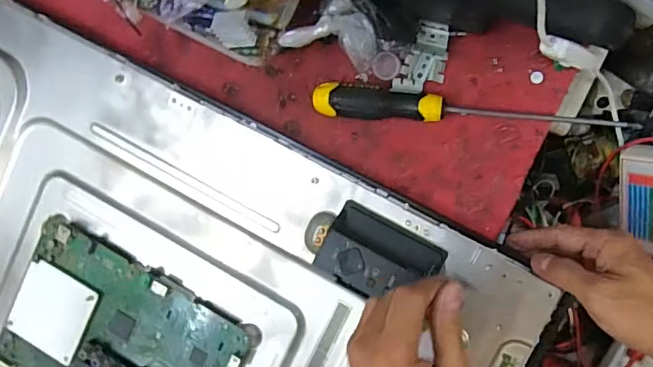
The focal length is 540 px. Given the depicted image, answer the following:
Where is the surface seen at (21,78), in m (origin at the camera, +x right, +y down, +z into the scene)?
(-0.284, -0.099, 0.526)

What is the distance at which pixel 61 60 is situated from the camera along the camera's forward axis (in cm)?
50.5

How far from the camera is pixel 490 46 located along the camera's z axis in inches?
16.28

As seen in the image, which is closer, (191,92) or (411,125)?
(411,125)

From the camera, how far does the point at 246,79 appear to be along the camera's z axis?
0.487m

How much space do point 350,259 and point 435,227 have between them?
0.073 metres

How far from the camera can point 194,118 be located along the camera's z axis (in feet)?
1.572

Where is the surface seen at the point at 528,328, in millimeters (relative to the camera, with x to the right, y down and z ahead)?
(155, 111, 408)

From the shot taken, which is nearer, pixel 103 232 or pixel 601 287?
pixel 601 287

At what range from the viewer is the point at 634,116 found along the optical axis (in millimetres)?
501

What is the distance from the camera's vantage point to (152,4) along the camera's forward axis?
1.434ft

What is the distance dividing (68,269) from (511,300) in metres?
0.384

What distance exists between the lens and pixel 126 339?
50.3 centimetres

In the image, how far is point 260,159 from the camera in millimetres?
464

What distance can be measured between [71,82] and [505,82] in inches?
15.08

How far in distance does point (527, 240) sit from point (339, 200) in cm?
15.1

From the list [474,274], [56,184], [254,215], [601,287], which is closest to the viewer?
[601,287]

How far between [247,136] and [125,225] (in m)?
0.144

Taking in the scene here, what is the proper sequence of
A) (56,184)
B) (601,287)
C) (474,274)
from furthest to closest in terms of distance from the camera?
(56,184), (474,274), (601,287)

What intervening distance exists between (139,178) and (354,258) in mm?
214

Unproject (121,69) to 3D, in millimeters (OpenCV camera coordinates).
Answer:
(-181, -102, 495)

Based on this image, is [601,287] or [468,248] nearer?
[601,287]

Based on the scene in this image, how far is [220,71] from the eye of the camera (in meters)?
0.488
